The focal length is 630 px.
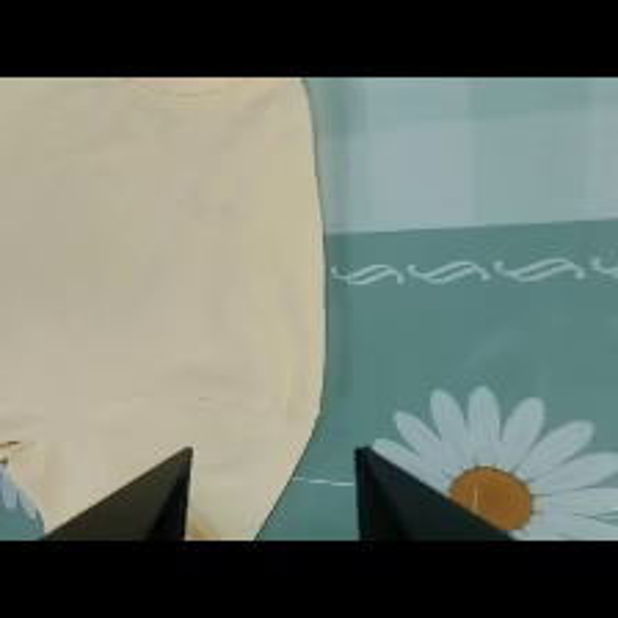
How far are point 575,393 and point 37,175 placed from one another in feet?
0.962

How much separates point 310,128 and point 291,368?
0.121 metres

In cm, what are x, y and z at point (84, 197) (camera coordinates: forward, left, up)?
(33.8, 9.9, 7.8)

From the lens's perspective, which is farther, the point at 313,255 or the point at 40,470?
the point at 40,470

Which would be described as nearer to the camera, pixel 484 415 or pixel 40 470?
pixel 484 415

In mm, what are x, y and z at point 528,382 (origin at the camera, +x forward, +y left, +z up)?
(291, -120, -18)

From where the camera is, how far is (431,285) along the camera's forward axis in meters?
0.289

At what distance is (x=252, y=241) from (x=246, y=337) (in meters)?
0.053

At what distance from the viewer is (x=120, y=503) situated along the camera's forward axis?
0.487ft

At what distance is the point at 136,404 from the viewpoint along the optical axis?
38.2 centimetres

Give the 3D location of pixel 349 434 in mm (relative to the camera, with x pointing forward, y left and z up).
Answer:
(341, -43, -49)

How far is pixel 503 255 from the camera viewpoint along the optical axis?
0.271m

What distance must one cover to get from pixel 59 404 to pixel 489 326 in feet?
0.884

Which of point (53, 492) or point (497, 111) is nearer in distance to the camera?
point (497, 111)

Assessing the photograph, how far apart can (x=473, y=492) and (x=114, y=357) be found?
0.213 m

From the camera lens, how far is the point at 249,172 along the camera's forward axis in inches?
11.71

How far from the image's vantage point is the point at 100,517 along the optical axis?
141 mm

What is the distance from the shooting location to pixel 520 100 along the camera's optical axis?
243mm

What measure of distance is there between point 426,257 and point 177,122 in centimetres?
13.3

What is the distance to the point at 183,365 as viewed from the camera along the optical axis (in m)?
0.357

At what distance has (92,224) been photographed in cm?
34.4
